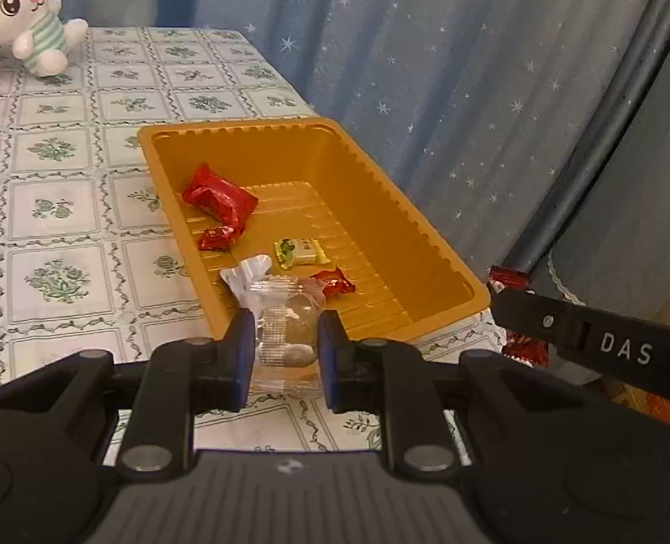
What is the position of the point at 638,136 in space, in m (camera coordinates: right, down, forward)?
(0.760, -0.300, 0.992)

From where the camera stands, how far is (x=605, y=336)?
0.14m

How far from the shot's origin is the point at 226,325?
28.2cm

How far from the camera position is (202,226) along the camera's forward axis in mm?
421

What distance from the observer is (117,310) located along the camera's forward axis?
0.33m

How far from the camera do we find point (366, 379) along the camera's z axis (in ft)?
0.33

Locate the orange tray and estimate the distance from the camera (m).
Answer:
[420, 247], 0.411 m

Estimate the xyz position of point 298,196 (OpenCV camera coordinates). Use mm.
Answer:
(-38, -78, 494)

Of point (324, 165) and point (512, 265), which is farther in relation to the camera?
point (512, 265)

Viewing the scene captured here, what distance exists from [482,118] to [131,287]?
41.75 inches

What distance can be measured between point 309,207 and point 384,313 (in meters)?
0.14

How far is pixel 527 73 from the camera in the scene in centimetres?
106.8

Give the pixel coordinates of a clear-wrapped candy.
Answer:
[285, 330]

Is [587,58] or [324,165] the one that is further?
[587,58]

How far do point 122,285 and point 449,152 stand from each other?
3.468ft

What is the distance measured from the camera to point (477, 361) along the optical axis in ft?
0.32

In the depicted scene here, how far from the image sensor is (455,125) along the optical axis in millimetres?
1173

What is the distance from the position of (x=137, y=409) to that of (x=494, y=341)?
0.40m

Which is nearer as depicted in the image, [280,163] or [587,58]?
[280,163]
